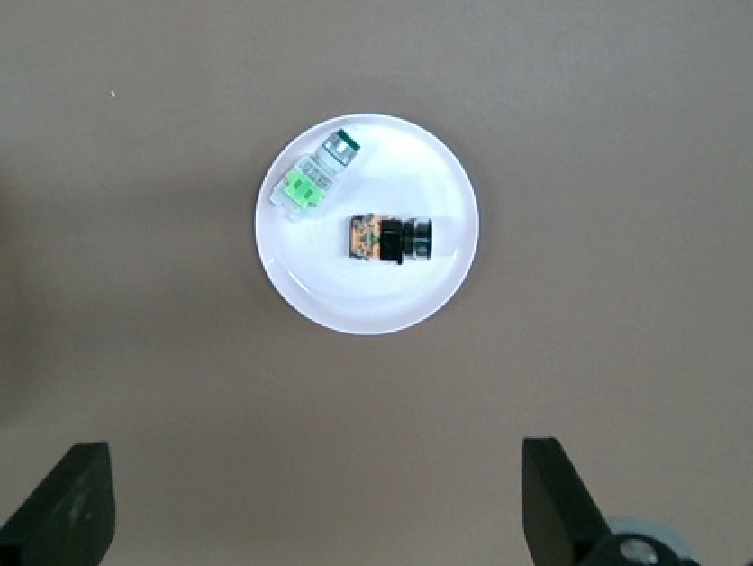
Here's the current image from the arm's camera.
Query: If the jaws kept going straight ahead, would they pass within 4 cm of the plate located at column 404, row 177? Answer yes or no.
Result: no
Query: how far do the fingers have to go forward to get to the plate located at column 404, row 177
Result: 42.8 cm
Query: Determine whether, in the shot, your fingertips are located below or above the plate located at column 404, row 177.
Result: below
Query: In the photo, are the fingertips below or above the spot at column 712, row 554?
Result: above
